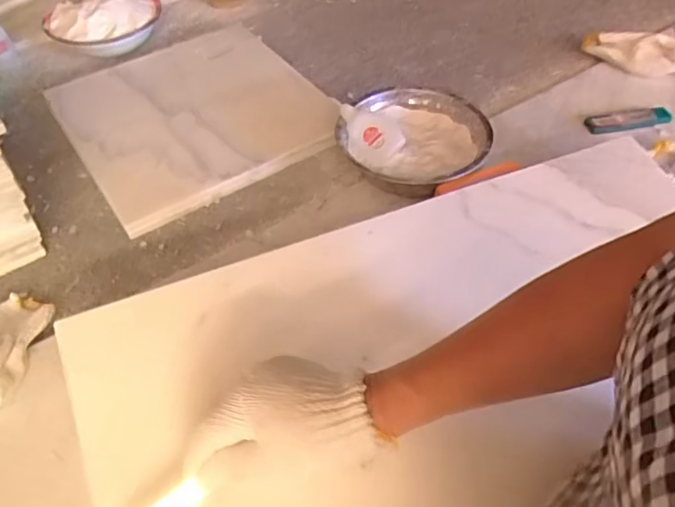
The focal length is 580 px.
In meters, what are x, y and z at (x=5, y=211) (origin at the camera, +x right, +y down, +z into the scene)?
(-0.319, -0.040, 0.536)

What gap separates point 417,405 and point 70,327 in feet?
0.94

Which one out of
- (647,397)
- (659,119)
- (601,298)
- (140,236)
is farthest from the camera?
(659,119)

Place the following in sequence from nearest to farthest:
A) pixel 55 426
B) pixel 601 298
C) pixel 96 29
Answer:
pixel 601 298, pixel 55 426, pixel 96 29

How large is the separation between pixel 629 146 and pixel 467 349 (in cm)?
39.5

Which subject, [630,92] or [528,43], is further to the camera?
[528,43]

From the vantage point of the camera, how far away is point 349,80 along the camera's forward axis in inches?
30.85

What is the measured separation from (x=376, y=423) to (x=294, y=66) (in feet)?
1.96

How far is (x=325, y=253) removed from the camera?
52.7cm

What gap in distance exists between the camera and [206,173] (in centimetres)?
64.8

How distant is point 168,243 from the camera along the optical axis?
600mm

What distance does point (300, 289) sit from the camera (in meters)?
0.51

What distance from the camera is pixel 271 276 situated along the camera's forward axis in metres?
0.51

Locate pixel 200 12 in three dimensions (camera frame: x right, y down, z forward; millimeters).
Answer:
(-222, -388, 914)

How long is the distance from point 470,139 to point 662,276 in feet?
1.36

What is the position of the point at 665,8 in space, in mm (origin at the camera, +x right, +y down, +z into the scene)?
(497, -372, 900)

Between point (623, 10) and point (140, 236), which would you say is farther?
point (623, 10)

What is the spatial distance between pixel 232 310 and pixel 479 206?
261 millimetres

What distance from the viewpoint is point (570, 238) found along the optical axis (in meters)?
0.55

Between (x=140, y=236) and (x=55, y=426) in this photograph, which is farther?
(x=140, y=236)

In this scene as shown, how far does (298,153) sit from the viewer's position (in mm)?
671

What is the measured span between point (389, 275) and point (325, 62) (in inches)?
16.25

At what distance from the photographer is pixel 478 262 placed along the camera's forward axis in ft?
1.79
